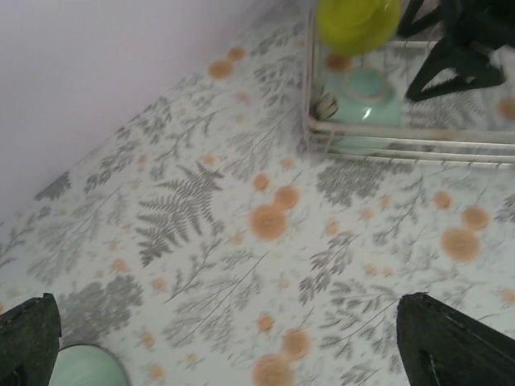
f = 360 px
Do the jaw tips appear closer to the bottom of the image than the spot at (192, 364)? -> no
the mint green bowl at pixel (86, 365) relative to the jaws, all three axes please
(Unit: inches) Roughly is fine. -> left 6 inches, down 11 inches, forward 8 inches
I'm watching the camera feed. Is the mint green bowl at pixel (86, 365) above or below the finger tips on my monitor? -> below
